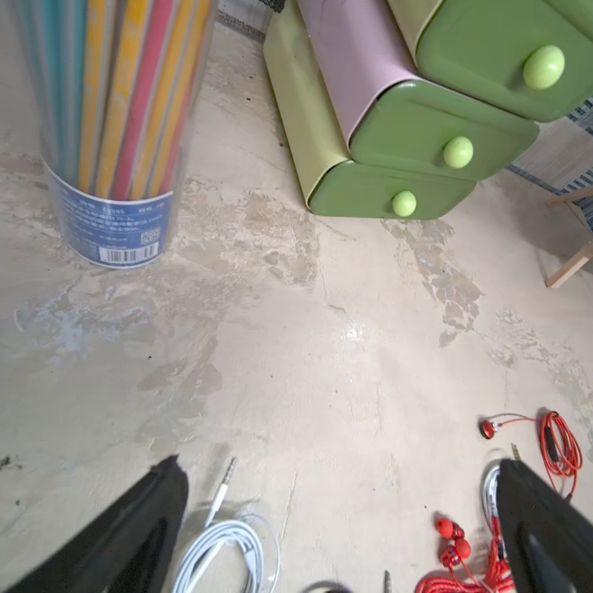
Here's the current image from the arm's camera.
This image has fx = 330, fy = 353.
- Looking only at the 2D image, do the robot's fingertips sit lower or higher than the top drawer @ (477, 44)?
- lower
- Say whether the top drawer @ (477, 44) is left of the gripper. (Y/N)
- N
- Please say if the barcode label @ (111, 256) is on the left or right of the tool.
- left
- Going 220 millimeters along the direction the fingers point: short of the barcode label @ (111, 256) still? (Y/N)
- N
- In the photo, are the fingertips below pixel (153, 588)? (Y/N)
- N
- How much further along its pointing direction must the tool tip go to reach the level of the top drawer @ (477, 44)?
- 7.3 inches
